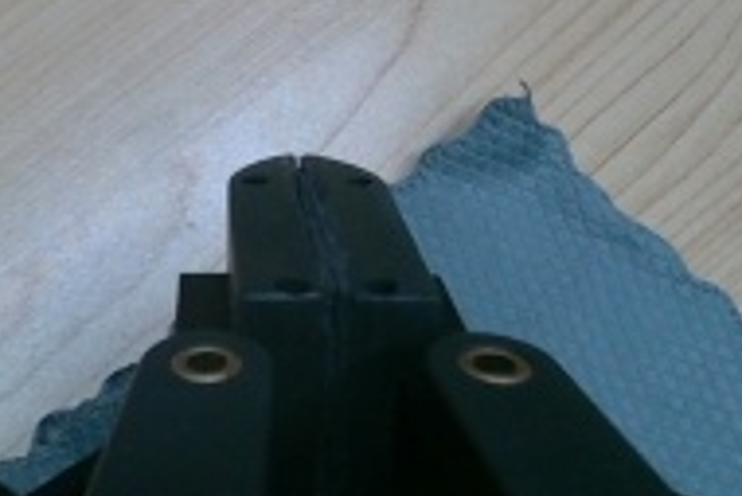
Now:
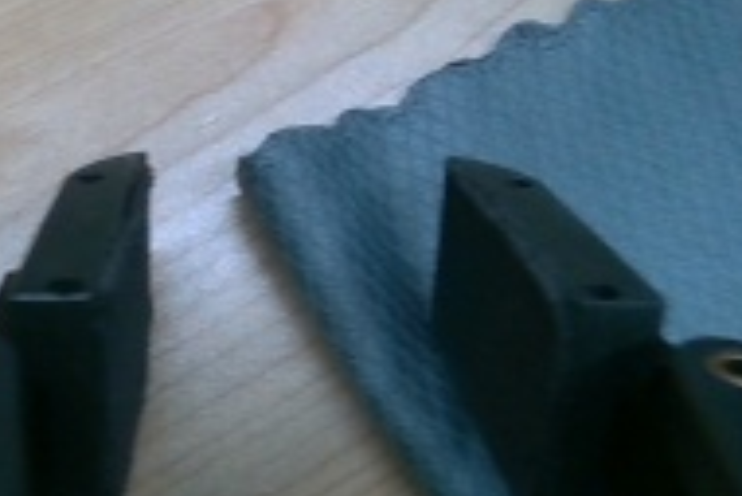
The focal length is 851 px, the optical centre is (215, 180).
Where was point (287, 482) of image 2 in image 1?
out of view
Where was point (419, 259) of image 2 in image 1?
out of view
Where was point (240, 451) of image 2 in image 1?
out of view
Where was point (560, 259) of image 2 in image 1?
on the gripper
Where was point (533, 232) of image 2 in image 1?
on the gripper
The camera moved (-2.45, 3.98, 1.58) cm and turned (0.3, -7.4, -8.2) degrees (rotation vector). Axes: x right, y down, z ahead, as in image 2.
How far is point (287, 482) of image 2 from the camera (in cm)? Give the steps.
In image 1: out of view, so can't triangulate
Estimated depth ≈ 10.2 cm
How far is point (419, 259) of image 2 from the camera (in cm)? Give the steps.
In image 1: out of view, so can't triangulate
Estimated depth ≈ 9.7 cm
